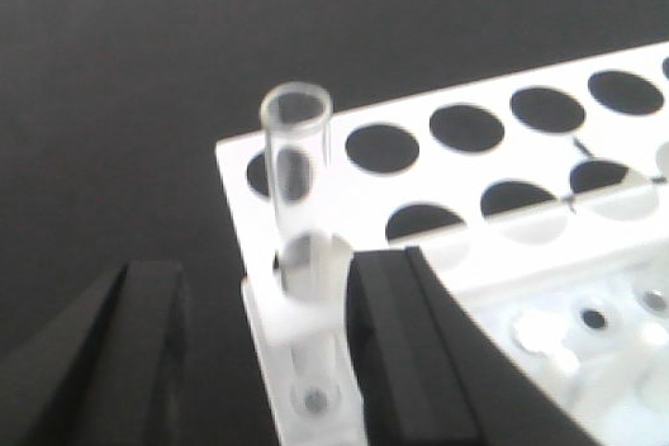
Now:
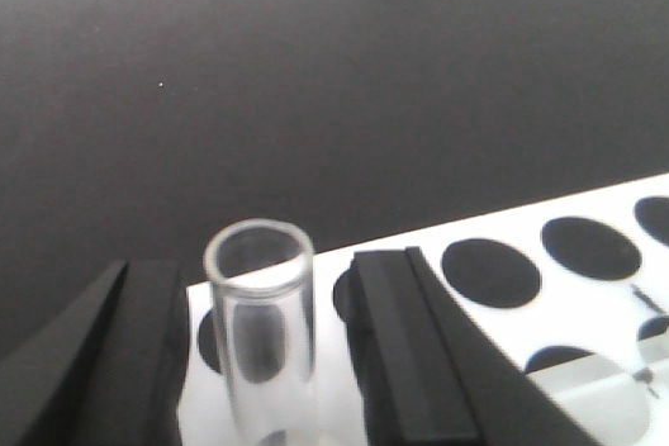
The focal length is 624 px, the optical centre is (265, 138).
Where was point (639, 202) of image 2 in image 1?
[593, 74]
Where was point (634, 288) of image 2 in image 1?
[575, 139]
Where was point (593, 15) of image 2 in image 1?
out of view
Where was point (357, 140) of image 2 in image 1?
[375, 19]
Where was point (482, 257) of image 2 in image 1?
[460, 118]
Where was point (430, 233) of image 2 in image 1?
[422, 99]
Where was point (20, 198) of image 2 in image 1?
[78, 71]
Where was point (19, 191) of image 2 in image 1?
[76, 65]
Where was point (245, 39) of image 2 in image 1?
out of view
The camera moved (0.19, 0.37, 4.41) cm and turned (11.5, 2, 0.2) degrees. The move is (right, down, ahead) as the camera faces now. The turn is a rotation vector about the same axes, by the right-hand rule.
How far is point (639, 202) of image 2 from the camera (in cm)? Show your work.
Match in image 1: (593, 74)
Lens distortion: small
Without the rotation = (593, 74) rotated by (-11.5, -2, -0.2) degrees = (565, 199)
Parallax in x = 565 - 639 = -74 px
Pixels from centre = 565 - 265 = 300 px
Depth = (focal length * move right - pixels from centre * move ahead) / parallax = (624 * 0.19 - 300 * 4.41) / (-74) = (118.56 - 1323) / (-74) = -1204.44 / (-74) = 16.3 cm
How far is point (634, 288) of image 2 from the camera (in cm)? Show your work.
Match in image 1: (575, 139)
Lens distortion: small
Without the rotation = (575, 139) rotated by (-11.5, -2, -0.2) degrees = (554, 264)
Parallax in x = 554 - 634 = -80 px
Pixels from centre = 554 - 265 = 289 px
Depth = (focal length * move right - pixels from centre * move ahead) / parallax = (624 * 0.19 - 289 * 4.41) / (-80) = (118.56 - 1274.49) / (-80) = -1155.93 / (-80) = 14.4 cm
